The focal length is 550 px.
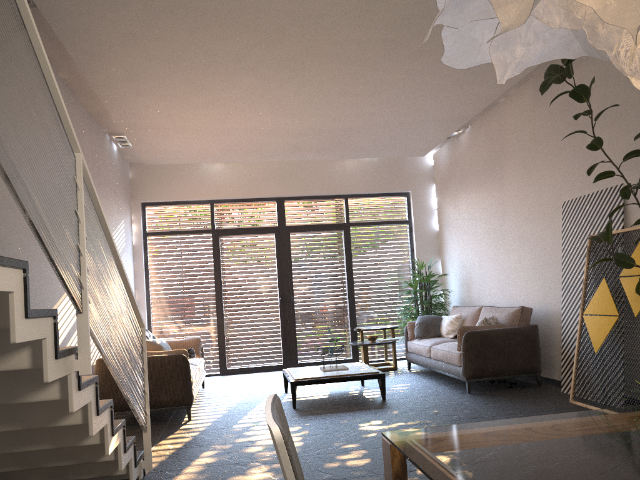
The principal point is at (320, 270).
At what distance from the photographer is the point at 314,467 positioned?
3.82 metres

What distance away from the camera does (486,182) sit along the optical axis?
773 centimetres

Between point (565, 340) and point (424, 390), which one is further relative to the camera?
point (424, 390)

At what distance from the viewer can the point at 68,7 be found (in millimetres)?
4084

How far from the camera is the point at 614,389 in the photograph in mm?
4755

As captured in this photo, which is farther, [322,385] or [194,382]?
[322,385]

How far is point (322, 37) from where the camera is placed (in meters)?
4.81

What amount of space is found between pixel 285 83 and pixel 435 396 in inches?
147

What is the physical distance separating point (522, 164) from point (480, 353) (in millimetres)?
2412

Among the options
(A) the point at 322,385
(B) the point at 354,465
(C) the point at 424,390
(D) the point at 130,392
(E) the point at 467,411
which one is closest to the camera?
(D) the point at 130,392

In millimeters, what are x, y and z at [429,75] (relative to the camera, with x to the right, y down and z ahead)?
(1154, -2053, 5823)

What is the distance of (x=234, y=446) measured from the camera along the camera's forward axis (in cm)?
452

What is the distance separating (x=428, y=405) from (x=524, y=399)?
981mm

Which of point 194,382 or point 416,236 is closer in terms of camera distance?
point 194,382

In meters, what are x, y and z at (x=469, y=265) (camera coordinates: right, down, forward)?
(2.28, -0.08, 8.47)

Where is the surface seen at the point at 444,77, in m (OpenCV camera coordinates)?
(1.32, -2.06, 5.90)

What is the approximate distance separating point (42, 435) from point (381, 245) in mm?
7306

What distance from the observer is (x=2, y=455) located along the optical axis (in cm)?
319

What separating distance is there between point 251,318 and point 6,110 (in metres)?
7.66

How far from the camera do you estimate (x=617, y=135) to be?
506cm

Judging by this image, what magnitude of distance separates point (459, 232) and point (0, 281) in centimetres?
774

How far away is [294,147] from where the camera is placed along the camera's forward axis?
8.25 metres

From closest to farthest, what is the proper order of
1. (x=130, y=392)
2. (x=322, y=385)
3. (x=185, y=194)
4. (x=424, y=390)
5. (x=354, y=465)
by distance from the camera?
(x=130, y=392) → (x=354, y=465) → (x=424, y=390) → (x=322, y=385) → (x=185, y=194)
